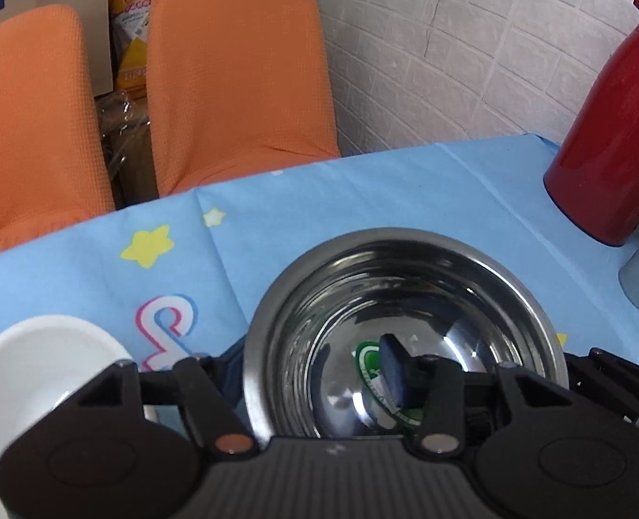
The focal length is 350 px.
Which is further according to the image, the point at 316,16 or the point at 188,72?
the point at 316,16

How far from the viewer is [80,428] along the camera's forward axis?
5.5 cm

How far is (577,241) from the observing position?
0.937 ft

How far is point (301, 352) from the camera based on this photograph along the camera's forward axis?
14.7cm

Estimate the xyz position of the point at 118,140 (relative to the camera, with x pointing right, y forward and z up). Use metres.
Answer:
(-0.490, 0.713, 0.284)

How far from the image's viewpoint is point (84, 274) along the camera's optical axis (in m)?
0.193

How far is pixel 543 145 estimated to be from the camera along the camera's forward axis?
422 mm

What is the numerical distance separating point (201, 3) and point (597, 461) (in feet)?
2.365

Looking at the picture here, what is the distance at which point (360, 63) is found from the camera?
765 millimetres

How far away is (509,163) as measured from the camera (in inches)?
14.16

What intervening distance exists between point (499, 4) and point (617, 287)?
464 mm

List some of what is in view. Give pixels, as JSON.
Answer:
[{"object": "white bowl", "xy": [31, 377]}, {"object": "steel bowl", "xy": [403, 334]}]

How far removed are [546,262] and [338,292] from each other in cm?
21.0

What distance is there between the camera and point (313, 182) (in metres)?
0.280

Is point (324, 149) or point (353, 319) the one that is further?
point (324, 149)

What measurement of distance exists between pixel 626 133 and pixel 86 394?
0.426m

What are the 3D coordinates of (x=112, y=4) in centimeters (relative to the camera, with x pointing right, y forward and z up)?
(-55.5, 61.0, 65.9)

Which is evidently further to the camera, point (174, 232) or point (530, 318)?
point (174, 232)
